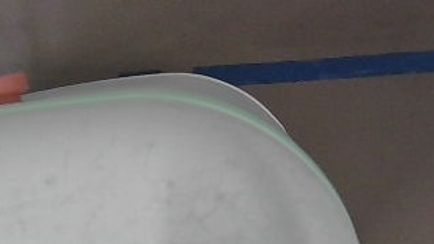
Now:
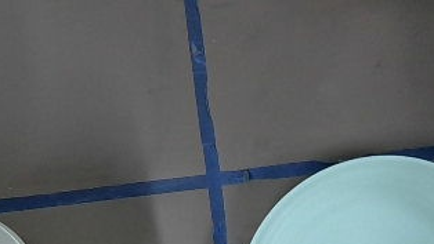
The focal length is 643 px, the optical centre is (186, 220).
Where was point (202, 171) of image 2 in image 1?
out of view
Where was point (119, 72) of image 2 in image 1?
out of view
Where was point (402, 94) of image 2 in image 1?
out of view
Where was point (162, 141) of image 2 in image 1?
out of view
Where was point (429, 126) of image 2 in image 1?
out of view
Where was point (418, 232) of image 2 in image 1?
out of view
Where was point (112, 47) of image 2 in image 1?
out of view
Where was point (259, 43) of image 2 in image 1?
out of view
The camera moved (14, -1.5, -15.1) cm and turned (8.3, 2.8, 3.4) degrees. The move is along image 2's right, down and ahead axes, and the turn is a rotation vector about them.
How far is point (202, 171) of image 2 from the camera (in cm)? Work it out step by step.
Match in image 1: out of view, so can't triangulate
Depth ≈ 46.4 cm
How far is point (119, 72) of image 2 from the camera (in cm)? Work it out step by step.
Match in image 1: out of view, so can't triangulate
Depth ≈ 45.3 cm
